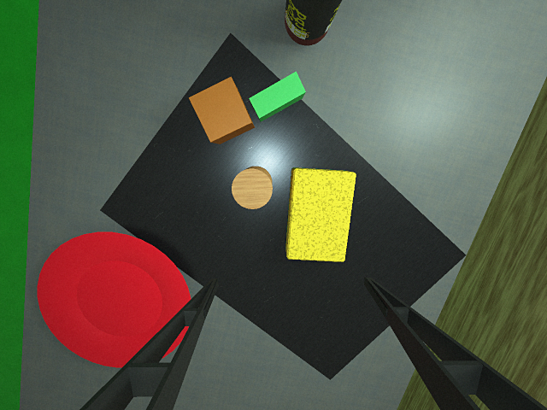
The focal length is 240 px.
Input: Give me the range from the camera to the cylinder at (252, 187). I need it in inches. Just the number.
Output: 10.1
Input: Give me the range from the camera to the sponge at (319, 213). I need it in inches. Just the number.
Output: 11.5
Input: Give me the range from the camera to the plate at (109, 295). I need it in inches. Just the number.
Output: 13.7
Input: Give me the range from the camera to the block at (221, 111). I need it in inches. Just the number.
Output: 10.0
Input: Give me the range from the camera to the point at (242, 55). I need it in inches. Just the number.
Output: 11.3
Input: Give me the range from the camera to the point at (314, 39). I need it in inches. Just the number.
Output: 10.7
